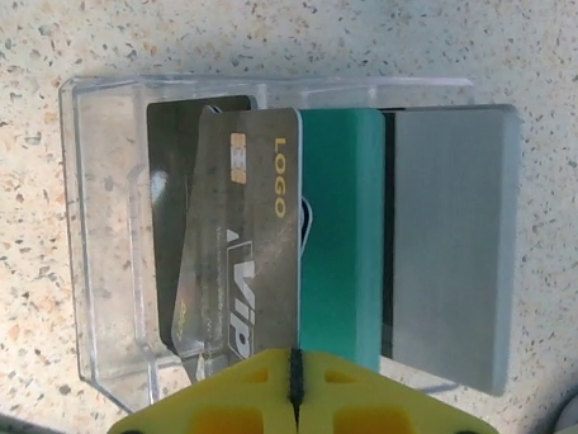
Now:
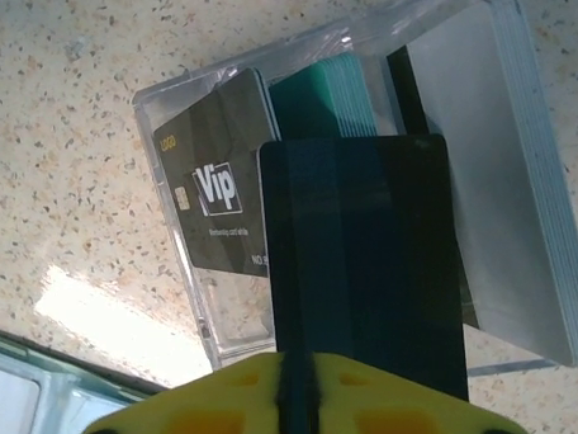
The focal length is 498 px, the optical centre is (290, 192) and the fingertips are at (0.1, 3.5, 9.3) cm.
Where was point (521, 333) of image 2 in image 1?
[440, 360]
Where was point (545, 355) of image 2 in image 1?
[456, 380]
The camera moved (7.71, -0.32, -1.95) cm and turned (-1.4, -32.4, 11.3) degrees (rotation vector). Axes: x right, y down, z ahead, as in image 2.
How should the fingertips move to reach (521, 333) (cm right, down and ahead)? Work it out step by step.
Match in image 1: (440, 360)
Lens distortion: small
Without the rotation = (440, 360) rotated by (1.4, 32.4, -11.3) degrees = (914, 340)
Shift in x = 914 - 521 = 393 px
Pixels from centre = 914 - 290 = 624 px
Depth = (focal length × move right - pixels from centre × move ahead) / shift = (498 × 7.71 - 624 × (-1.95)) / 393 = (3839.58 - (-1216.8)) / 393 = 5056.38 / 393 = 12.9 cm
Right of the camera = (x - centre x) × depth / focal length = (521 - 290) × 12.9 / 498 = 6.0 cm
Down from the camera = (y - centre y) × depth / focal length = (333 - 192) × 12.9 / 498 = 3.7 cm
Offset = (right, down, depth) - fingertips = (6.0, 3.7, 12.9) - (0.1, 3.5, 9.3) = (5.9, 0.2, 3.6) cm
Would the fingertips close on that exact spot? no
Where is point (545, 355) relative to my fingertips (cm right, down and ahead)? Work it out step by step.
Match in image 1: (456, 380)
Lens distortion: small
Without the rotation = (456, 380) rotated by (1.4, 32.4, -11.3) degrees = (958, 370)
Shift in x = 958 - 545 = 413 px
Pixels from centre = 958 - 290 = 668 px
Depth = (focal length × move right - pixels from centre × move ahead) / shift = (498 × 7.71 - 668 × (-1.95)) / 413 = (3839.58 - (-1302.6)) / 413 = 5142.18 / 413 = 12.5 cm
Right of the camera = (x - centre x) × depth / focal length = (545 - 290) × 12.5 / 498 = 6.4 cm
Down from the camera = (y - centre y) × depth / focal length = (355 - 192) × 12.5 / 498 = 4.1 cm
Offset = (right, down, depth) - fingertips = (6.4, 4.1, 12.5) - (0.1, 3.5, 9.3) = (6.3, 0.6, 3.2) cm
Would the fingertips close on that exact spot? no
